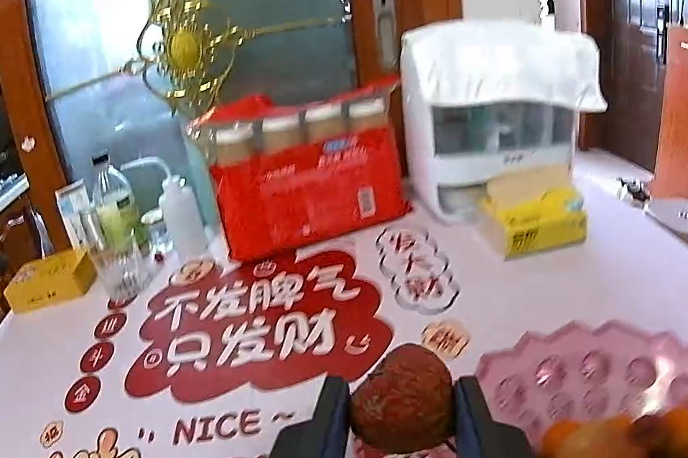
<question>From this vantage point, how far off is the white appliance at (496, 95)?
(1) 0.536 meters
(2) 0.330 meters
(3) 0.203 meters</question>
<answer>1</answer>
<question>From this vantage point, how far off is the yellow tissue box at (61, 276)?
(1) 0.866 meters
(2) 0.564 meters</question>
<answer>2</answer>
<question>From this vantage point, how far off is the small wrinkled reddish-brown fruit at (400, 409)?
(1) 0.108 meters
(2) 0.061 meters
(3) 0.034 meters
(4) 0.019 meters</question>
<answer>1</answer>
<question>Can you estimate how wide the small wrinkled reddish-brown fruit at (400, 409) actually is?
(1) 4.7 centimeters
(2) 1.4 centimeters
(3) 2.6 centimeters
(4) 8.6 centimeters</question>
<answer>3</answer>
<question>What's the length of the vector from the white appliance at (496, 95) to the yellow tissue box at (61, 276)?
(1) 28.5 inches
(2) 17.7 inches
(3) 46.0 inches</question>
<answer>1</answer>
